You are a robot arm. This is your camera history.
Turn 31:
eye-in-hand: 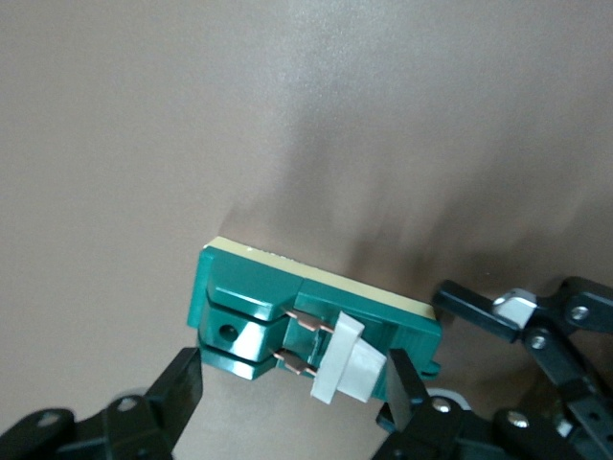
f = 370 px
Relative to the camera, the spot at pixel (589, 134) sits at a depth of 0.16 m.
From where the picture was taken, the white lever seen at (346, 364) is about 0.15 m away.
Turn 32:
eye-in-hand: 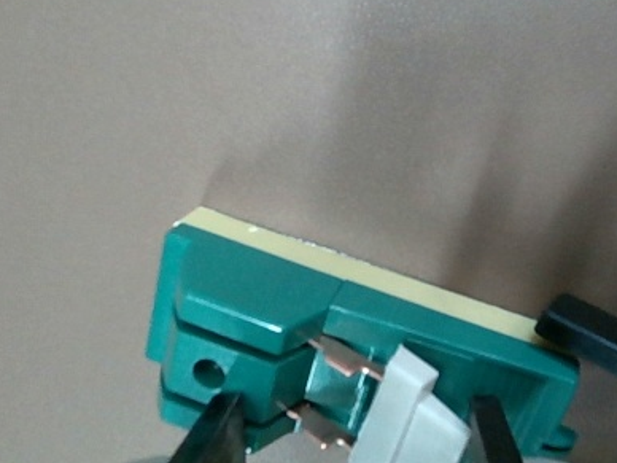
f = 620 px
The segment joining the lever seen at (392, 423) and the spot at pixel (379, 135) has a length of 0.08 m.
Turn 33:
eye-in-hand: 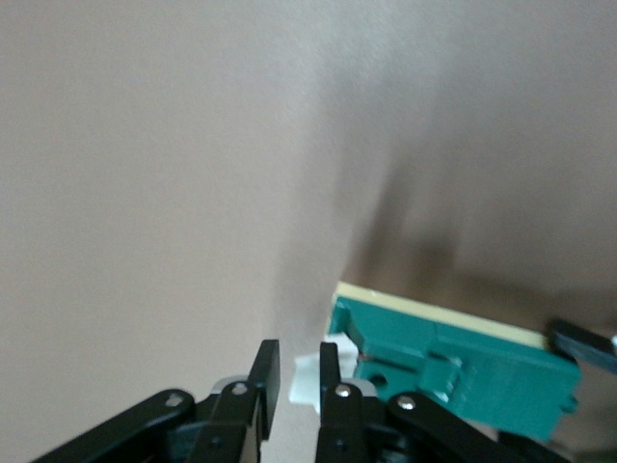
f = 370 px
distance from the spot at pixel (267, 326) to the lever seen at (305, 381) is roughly 0.07 m
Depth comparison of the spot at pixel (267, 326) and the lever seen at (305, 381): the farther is the spot at pixel (267, 326).
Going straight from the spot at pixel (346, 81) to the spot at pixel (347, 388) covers 0.13 m.
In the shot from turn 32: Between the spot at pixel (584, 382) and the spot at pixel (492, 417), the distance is 0.05 m.
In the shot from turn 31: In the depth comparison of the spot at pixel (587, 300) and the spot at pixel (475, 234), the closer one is the spot at pixel (587, 300).
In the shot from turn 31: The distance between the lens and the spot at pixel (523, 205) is 0.17 m.
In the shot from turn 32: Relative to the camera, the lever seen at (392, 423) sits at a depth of 0.15 m.
